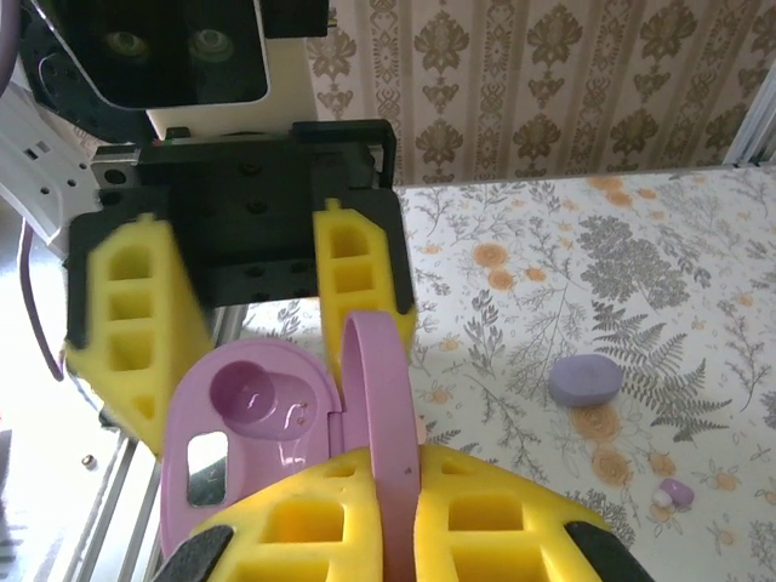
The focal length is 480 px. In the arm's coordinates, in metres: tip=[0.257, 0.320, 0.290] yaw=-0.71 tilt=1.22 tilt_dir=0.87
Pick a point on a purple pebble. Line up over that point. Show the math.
Purple pebble: pixel (583, 381)
Where the gripper would land: (397, 471)
Offset right in the image ~ 0.153 m
Offset up in the image ~ 0.182 m
Image right, in the arm's axes = (cos(yaw), sin(yaw)) = (cos(-0.71), sin(-0.71)) = (0.758, -0.652)
Image up, in the arm's axes = (-sin(yaw), cos(yaw)) = (0.652, 0.758)
Move = offset right * image right + offset up * image up = 0.153 * (0.758, -0.652) + 0.182 * (0.652, 0.758) = (0.235, 0.038) m
Goal = tip + move = (0.257, 0.320) + (0.235, 0.038) = (0.492, 0.358) m
Length of the move = sqrt(0.235**2 + 0.038**2) = 0.238 m
Lined up before moving (within 0.02 m)? 0.238 >= 0.02, so no
